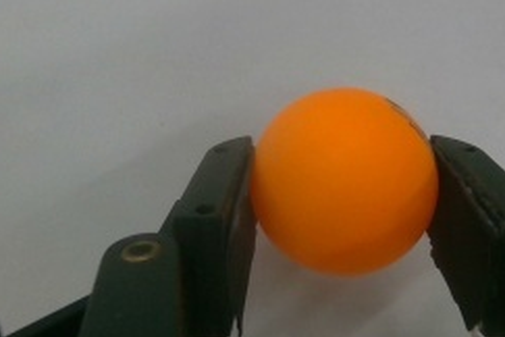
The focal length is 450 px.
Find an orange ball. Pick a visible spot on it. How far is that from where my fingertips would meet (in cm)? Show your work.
Where the fingertips would meet: at (335, 175), depth ≈ 11.4 cm
Orange ball: at (343, 175), depth ≈ 7.0 cm
Ahead = object depth − fingertip depth = 7.0 − 11.4 = -4.4 cm
Right of the fingertips ≈ -0.2 cm
Down from the fingertips ≈ -0.3 cm
Total distance = √(ahead² + right² + down²) = √((-4.4)² + (-0.2)² + (-0.3)²) = 4.4 cm
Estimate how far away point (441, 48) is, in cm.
16.9
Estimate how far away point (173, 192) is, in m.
0.131
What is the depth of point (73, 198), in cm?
12.6
